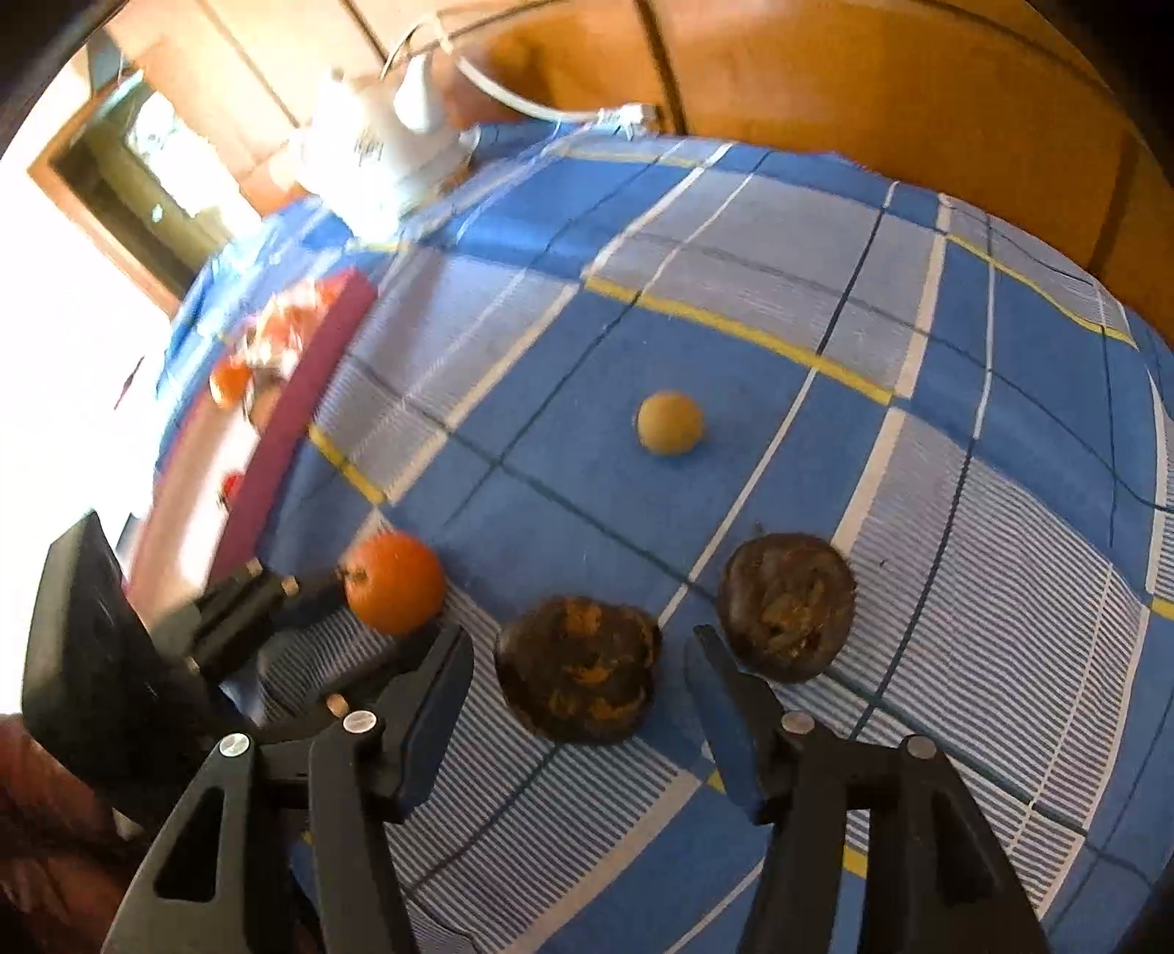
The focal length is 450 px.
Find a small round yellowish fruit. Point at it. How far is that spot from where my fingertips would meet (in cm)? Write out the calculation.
Where the fingertips would meet: pixel (581, 636), depth ≈ 12.9 cm
Small round yellowish fruit: pixel (670, 423), depth ≈ 15.7 cm
Ahead = object depth − fingertip depth = 15.7 − 12.9 = 2.8 cm
Right of the fingertips ≈ 3.2 cm
Down from the fingertips ≈ -6.8 cm
Straight-line distance = √(ahead² + right² + down²) = √(2.8² + 3.2² + (-6.8)²) = 8.0 cm
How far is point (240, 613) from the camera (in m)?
0.149
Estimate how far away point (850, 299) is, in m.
0.171
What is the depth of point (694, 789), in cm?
11.9
